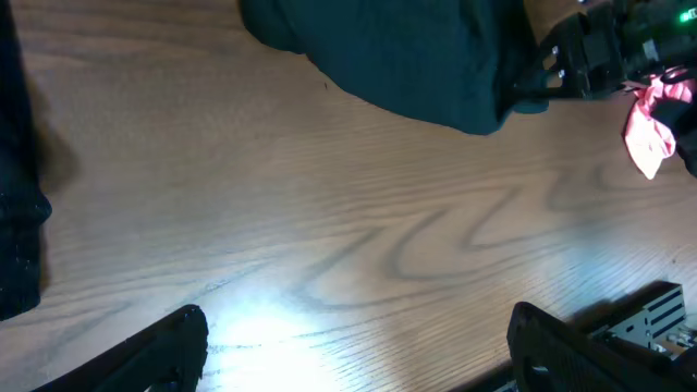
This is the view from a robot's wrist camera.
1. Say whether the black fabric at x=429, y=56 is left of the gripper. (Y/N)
N
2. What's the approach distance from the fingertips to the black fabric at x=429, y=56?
11.7 in ahead.
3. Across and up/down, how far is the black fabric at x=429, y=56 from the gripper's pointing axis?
It's 3.0 in right and 1.7 in up in the gripper's frame.
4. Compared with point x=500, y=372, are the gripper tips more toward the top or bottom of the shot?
The gripper tips are closer to the top edge than point x=500, y=372.
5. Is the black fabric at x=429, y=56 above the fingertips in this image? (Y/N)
Y.
